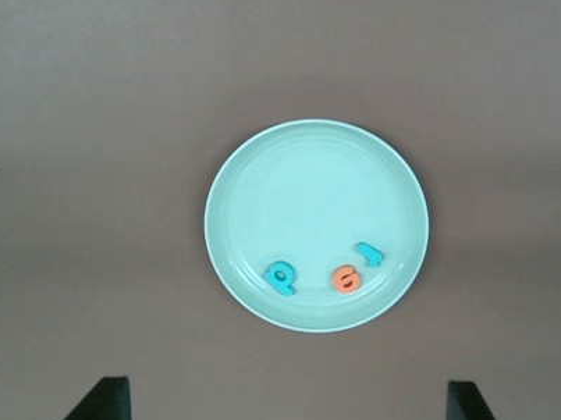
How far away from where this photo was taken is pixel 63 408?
58.9cm

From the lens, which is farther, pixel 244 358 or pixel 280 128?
pixel 244 358

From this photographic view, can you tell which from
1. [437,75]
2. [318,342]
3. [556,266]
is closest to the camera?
[437,75]

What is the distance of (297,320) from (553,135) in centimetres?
28.5

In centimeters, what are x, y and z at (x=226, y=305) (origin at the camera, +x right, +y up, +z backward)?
(-5.2, -9.2, -53.3)

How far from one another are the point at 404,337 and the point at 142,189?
28.6 centimetres

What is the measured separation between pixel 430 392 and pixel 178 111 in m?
0.366

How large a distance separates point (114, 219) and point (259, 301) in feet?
0.512

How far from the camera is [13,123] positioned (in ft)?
1.659

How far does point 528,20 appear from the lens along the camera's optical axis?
1.402 feet

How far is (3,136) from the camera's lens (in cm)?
51.1

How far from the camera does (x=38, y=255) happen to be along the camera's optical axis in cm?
54.1

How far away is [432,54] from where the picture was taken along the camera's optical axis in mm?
445

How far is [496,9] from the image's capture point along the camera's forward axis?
1.405ft

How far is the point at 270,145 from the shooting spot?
0.471 m

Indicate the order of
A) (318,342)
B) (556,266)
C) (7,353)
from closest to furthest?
(556,266) < (318,342) < (7,353)

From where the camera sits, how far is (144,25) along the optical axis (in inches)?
18.39

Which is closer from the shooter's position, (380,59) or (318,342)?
(380,59)

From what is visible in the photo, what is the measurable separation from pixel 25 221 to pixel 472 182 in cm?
41.9

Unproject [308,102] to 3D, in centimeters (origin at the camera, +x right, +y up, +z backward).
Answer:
(2.5, 9.4, -46.8)

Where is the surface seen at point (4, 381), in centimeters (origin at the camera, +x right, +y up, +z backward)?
(-28.5, -17.8, -58.7)

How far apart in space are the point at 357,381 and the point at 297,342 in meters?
0.073

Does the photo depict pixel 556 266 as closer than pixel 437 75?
No
